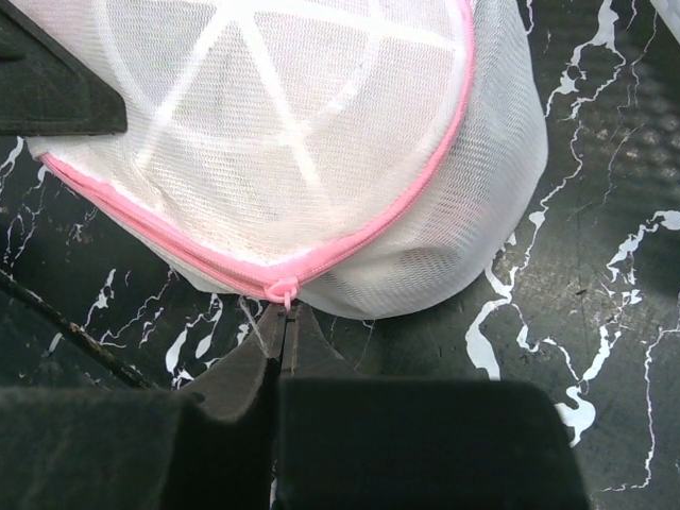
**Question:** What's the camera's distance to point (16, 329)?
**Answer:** 11.7 inches

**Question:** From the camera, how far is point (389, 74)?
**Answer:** 5.3 inches

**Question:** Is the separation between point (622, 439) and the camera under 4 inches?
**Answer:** no

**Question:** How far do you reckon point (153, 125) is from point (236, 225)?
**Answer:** 1.7 inches

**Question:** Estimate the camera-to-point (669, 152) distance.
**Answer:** 8.6 inches

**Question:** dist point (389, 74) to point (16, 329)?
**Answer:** 11.9 inches

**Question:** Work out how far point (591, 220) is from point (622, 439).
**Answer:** 3.9 inches

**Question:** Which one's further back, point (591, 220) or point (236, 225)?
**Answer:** point (591, 220)

